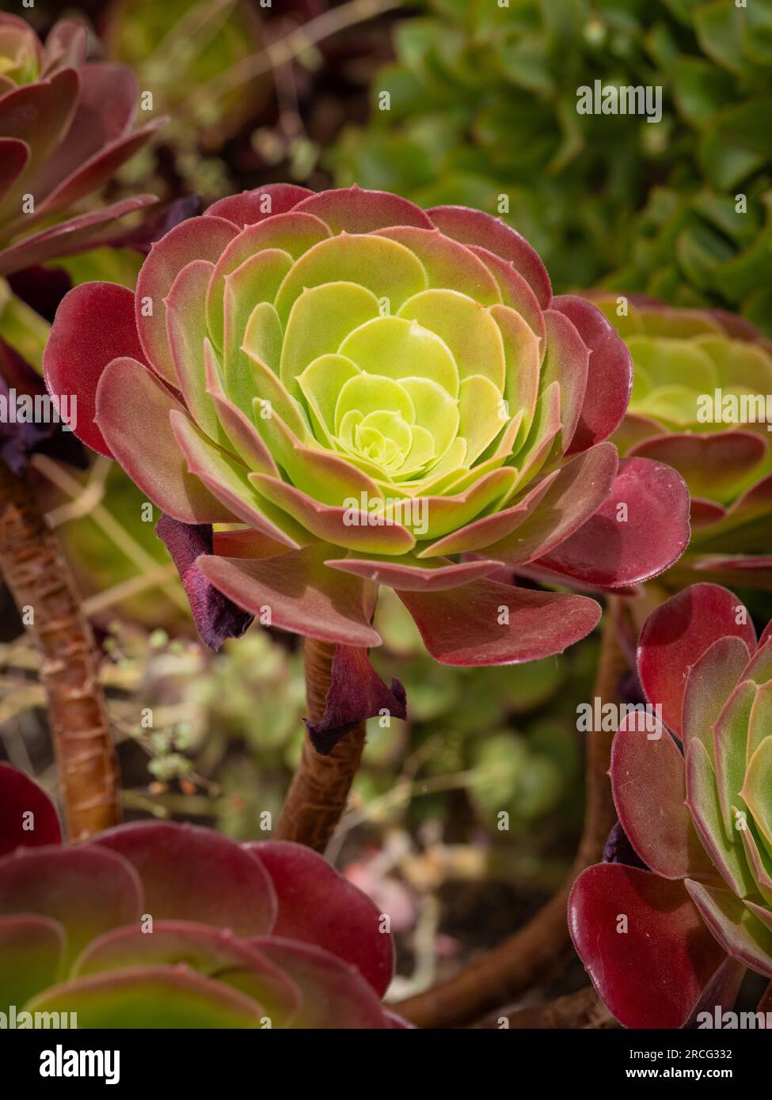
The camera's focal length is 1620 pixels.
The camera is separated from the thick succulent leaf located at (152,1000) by 35.2 centimetres.
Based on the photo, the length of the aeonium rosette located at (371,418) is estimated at 16.4 centimetres.
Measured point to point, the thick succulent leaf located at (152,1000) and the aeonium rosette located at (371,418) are 15.1 centimetres apart.
